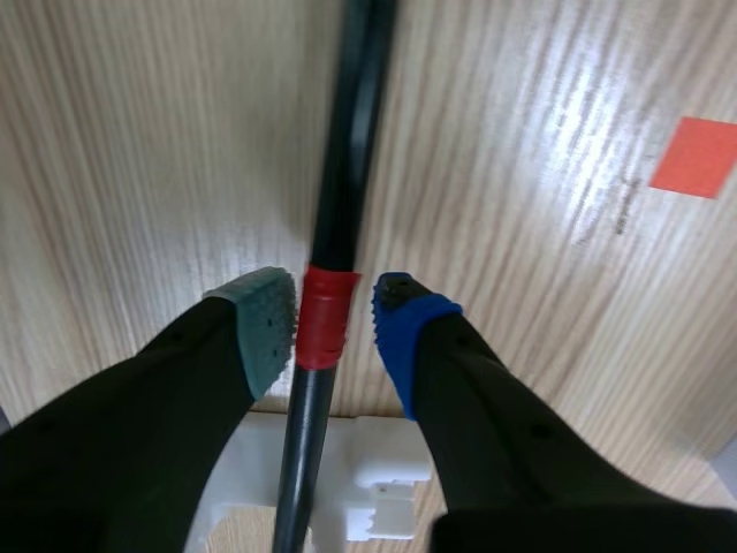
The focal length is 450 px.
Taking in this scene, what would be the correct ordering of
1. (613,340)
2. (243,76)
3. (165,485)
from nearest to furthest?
1. (165,485)
2. (243,76)
3. (613,340)

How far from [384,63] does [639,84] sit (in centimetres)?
5.9

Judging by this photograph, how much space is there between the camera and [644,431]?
0.557 ft

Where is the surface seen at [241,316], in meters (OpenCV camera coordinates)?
(-0.026, 0.008, 0.088)

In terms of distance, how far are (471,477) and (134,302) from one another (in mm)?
113

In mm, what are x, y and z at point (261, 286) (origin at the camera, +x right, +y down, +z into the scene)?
(-24, 3, 97)

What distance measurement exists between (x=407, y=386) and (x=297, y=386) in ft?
0.106

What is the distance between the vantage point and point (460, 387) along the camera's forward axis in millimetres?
75

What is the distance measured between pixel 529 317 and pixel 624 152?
54 millimetres

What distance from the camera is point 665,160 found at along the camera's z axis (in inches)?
4.39

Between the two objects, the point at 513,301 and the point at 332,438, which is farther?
the point at 332,438

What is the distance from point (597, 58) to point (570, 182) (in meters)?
0.029

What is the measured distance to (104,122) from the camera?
107 millimetres

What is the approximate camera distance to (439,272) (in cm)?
13.0

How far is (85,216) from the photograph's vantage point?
0.394 ft

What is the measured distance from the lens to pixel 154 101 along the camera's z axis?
0.104 metres

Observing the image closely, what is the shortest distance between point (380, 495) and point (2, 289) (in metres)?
0.138

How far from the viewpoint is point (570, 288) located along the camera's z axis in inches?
5.23

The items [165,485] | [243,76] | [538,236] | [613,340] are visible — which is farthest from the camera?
[613,340]

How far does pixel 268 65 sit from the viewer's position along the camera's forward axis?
0.327ft

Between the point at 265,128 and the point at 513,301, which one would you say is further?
the point at 513,301

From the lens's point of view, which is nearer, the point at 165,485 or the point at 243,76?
the point at 165,485

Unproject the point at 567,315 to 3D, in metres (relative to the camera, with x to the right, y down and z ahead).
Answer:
(0.059, 0.013, 0.138)
